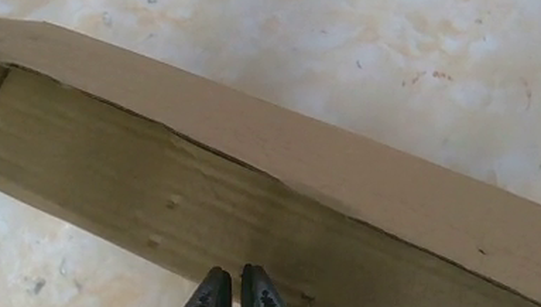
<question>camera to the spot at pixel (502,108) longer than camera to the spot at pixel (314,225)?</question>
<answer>yes</answer>
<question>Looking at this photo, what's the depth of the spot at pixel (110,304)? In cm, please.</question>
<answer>approximately 26.1 cm</answer>
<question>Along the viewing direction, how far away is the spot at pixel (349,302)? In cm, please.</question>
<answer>approximately 15.0 cm</answer>
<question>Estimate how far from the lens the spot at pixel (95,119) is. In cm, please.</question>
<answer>approximately 17.2 cm</answer>
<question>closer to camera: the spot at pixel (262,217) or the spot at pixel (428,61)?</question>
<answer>the spot at pixel (262,217)</answer>
